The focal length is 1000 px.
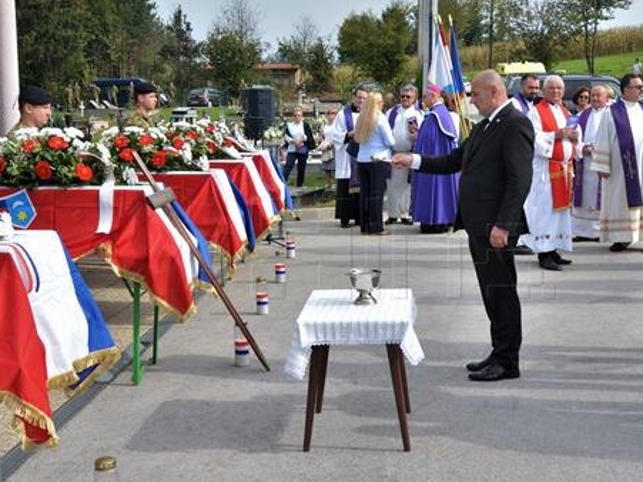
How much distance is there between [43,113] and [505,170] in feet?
14.1

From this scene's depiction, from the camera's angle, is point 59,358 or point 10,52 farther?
point 10,52

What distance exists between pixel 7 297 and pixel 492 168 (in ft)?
11.4

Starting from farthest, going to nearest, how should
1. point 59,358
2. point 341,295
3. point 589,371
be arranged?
point 589,371 > point 341,295 > point 59,358

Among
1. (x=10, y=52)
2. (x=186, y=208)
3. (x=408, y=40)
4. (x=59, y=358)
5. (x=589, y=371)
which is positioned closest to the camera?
(x=59, y=358)

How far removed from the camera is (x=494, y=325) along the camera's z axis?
684 centimetres

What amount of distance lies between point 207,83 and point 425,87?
4718 cm

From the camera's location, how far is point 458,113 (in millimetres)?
14789

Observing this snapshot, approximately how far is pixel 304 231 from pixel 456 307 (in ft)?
19.1

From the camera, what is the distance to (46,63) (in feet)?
178

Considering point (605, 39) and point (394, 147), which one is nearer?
point (394, 147)

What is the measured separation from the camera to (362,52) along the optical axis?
50.1 metres

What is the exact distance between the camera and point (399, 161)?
272 inches

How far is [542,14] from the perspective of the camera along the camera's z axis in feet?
168

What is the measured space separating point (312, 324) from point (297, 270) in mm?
6215

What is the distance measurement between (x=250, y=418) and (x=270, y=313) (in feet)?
10.1

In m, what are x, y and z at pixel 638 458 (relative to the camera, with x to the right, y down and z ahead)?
(1.66, 1.14, 5.27)

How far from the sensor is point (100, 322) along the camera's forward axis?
205 inches

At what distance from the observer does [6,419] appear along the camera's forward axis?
6.13 meters

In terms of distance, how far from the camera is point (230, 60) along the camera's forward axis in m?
50.4

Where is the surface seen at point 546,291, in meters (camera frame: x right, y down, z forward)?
(2.27, 0.51, 10.15)

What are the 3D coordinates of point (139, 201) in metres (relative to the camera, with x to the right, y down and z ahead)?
(-1.26, -0.27, 6.91)
